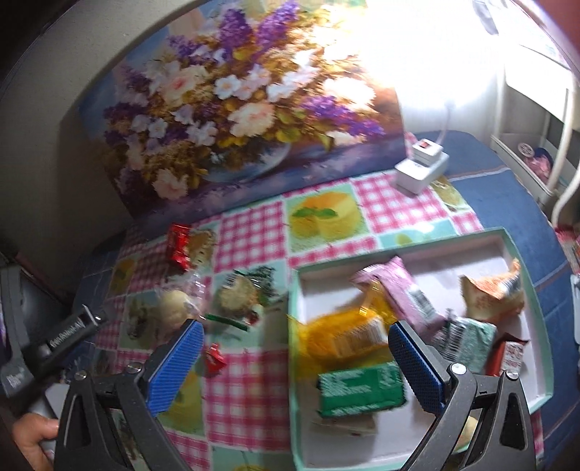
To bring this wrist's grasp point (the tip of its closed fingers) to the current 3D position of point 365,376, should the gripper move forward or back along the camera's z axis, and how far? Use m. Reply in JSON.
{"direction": "forward", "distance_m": 0.031}

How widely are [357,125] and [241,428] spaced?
457 millimetres

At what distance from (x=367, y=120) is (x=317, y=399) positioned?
39.1cm

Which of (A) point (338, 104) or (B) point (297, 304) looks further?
(A) point (338, 104)

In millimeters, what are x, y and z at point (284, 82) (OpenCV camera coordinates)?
(-15, -263, 265)

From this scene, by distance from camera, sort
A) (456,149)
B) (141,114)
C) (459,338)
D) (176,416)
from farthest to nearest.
(456,149), (141,114), (176,416), (459,338)

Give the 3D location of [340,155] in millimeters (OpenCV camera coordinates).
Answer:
(79, -167, 342)

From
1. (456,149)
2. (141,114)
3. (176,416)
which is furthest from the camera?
(456,149)

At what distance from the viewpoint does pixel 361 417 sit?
0.514 ft

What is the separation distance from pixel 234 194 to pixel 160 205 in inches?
6.90

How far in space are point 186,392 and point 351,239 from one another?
314mm

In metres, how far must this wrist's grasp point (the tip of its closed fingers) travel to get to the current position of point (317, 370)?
0.091

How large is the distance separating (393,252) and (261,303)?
0.176 m

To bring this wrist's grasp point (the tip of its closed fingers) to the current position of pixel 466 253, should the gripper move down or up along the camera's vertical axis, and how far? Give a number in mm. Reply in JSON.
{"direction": "up", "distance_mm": 38}

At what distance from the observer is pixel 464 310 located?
193 millimetres

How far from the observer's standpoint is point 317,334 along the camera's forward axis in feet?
0.625

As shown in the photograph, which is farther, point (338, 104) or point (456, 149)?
point (456, 149)

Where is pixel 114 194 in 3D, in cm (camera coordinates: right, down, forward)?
(-53.1, -18.0, 48.1)

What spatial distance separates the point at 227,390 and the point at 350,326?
0.175m

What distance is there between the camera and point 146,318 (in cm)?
33.2

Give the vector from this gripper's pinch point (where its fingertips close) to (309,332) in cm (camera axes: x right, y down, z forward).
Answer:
(1.3, 3.5, 6.8)

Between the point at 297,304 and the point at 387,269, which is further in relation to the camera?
the point at 297,304

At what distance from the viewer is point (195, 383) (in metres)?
0.242

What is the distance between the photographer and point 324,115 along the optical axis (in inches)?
11.78

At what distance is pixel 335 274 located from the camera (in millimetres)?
266

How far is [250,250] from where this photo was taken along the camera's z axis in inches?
13.43

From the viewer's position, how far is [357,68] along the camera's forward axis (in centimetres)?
24.2
